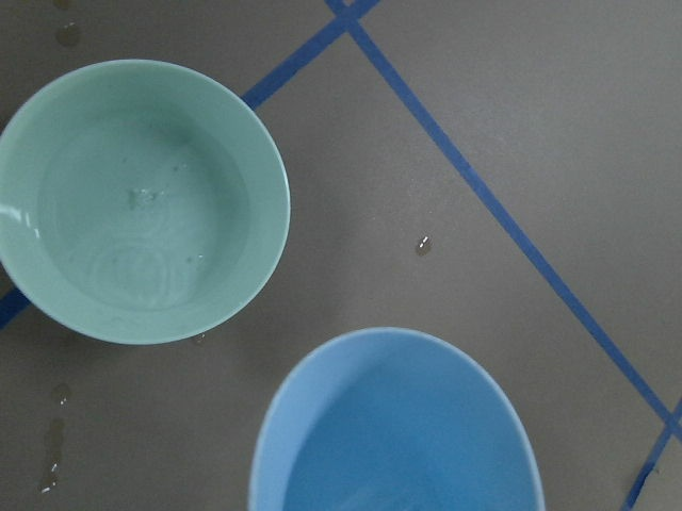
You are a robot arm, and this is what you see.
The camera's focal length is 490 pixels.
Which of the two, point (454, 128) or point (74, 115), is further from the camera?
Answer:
point (454, 128)
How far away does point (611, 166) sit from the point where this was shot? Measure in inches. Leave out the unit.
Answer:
14.5
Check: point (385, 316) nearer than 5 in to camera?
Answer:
No.
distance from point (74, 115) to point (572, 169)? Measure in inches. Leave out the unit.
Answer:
12.4
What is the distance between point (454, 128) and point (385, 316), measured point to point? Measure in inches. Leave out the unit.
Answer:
5.1
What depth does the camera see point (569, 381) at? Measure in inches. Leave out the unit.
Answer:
13.4
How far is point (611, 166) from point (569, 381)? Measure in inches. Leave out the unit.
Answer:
6.4
